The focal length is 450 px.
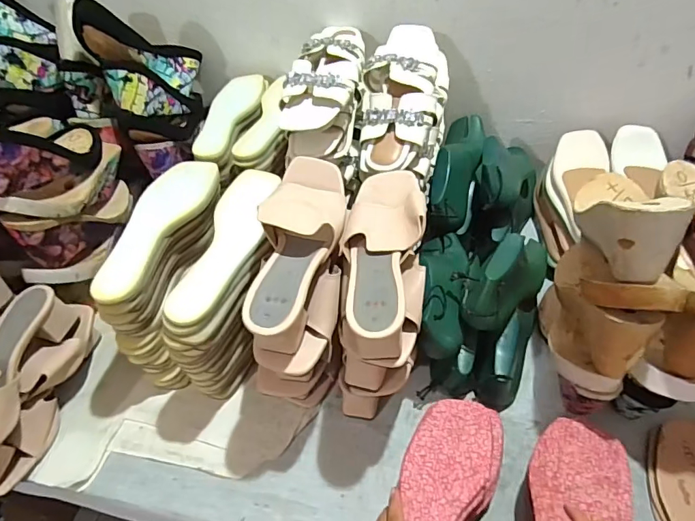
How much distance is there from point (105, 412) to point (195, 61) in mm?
600

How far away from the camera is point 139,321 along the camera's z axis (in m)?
0.537

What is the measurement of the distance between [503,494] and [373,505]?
15.4cm

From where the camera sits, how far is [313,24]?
745 mm

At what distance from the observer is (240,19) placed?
0.762 metres

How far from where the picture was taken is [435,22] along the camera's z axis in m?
0.699

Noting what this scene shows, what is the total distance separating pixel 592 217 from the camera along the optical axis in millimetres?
478

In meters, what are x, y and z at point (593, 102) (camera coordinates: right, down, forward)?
(0.402, -0.258, 0.742)

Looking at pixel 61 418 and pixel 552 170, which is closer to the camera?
pixel 61 418

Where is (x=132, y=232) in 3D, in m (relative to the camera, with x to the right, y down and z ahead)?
(-0.262, -0.034, 0.553)

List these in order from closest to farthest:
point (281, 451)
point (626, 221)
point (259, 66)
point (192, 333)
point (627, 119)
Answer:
1. point (626, 221)
2. point (192, 333)
3. point (281, 451)
4. point (627, 119)
5. point (259, 66)

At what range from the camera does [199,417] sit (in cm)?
61.9

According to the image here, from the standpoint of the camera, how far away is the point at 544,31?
67.9 centimetres

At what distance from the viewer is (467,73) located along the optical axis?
746mm

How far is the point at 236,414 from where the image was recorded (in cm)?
61.8

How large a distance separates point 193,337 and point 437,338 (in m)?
0.279

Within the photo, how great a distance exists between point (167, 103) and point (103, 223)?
0.747 feet

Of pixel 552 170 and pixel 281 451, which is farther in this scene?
pixel 552 170

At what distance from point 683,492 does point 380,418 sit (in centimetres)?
35.2

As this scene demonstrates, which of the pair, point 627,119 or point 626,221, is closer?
point 626,221

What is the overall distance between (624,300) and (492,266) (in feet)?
0.497

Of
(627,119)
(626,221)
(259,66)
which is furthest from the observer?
(259,66)

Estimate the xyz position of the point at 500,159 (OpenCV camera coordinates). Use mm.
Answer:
(237, -156, 705)
